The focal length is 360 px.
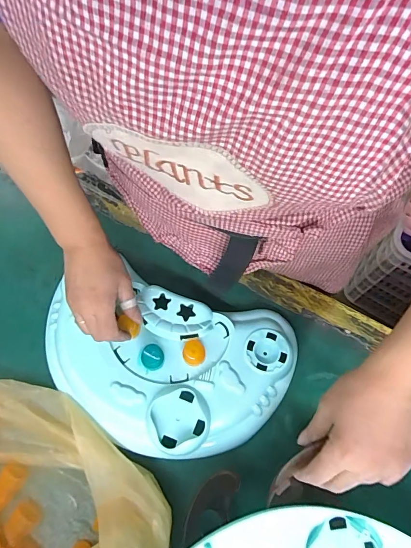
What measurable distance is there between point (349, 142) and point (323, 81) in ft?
0.113

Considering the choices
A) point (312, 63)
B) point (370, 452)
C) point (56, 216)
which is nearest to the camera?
point (312, 63)

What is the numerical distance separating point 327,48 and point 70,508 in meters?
0.488

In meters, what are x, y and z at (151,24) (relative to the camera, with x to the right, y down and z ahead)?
(-0.022, -0.103, 0.149)

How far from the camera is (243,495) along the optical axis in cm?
39.7

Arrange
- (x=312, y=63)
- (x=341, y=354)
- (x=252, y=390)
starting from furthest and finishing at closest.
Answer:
1. (x=341, y=354)
2. (x=252, y=390)
3. (x=312, y=63)

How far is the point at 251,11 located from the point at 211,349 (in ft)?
1.235

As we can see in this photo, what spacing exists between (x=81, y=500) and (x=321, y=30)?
1.590 feet

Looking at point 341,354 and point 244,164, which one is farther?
point 341,354

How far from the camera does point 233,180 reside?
0.232 meters

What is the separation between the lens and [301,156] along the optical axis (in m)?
0.184

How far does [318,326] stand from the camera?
0.507m

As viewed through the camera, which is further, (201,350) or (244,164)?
(201,350)

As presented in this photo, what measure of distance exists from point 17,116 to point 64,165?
0.193 ft

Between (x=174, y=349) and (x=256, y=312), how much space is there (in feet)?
0.396

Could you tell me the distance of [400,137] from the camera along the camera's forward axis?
16.2 cm

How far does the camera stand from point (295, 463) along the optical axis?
1.073 ft

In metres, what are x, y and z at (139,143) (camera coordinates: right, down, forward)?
(-0.041, -0.081, 0.226)

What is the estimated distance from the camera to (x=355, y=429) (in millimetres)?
286

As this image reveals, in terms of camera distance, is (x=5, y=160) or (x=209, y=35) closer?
(x=209, y=35)

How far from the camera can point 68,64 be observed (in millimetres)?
183

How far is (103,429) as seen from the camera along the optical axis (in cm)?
41.9

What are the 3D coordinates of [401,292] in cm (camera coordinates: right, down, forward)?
(58.2, 5.5, 107.7)
